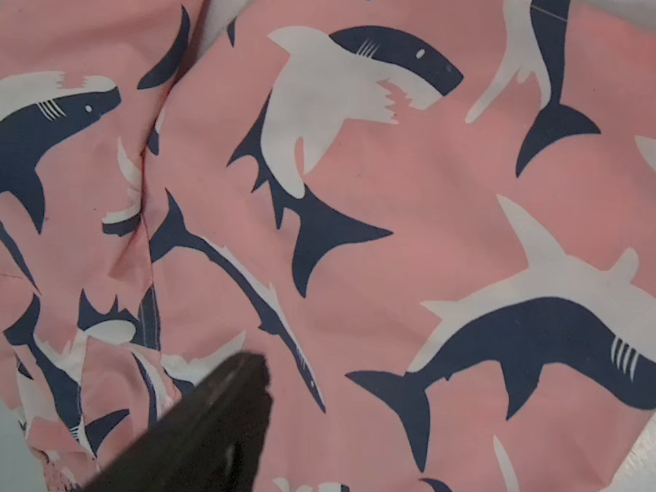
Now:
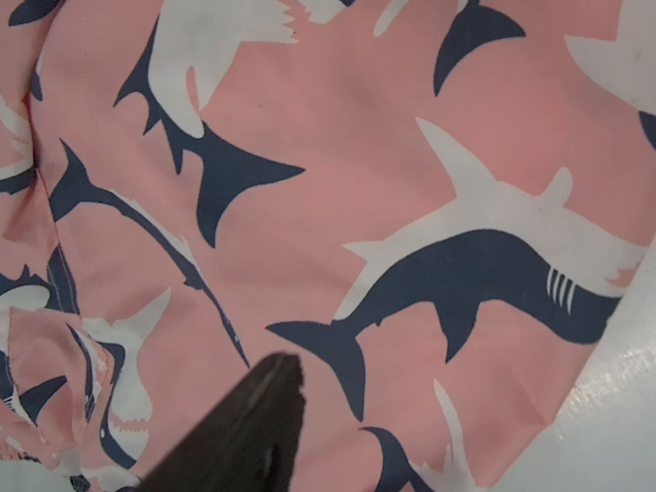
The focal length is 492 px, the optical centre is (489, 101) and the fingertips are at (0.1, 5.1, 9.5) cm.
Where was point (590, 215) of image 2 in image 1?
[654, 292]
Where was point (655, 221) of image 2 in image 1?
out of view
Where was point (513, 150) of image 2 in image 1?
[584, 230]
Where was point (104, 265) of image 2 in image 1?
[188, 306]
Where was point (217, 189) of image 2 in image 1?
[310, 245]
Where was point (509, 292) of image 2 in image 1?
[573, 357]
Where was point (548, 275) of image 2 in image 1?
[612, 344]
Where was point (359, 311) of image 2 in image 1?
[430, 365]
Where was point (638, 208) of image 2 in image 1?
out of view
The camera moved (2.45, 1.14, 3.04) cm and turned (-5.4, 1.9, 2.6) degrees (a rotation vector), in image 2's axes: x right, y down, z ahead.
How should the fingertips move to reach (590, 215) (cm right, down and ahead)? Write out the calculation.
In image 1: (654, 292)
Lens distortion: small
Without the rotation = (654, 292) rotated by (5.4, -1.9, -2.6) degrees = (638, 232)
Parallax in x = 638 - 590 = 48 px
Pixels from centre = 638 - 489 = 149 px
Depth = (focal length * move right - pixels from centre * move ahead) / parallax = (492 * 2.45 - 149 * 3.04) / 48 = (1205.4 - 452.96) / 48 = 752.44 / 48 = 15.7 cm
Right of the camera ≈ 3.2 cm
Down from the camera ≈ 3.4 cm
From the fingertips = (right, down, depth) - fingertips = (3.2, 3.4, 15.7) - (0.1, 5.1, 9.5) = (3.1, -1.7, 6.2) cm
Between the fingers? no
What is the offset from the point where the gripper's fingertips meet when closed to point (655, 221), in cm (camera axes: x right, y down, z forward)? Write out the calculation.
In image 1: out of view, so can't triangulate
Estimated depth ≈ 15.2 cm
Right of the camera ≈ 5.1 cm
Down from the camera ≈ 3.5 cm
From the fingertips = (right, down, depth) - fingertips = (5.1, 3.5, 15.2) - (0.1, 5.1, 9.5) = (5.0, -1.6, 5.7) cm
Between the fingers? no
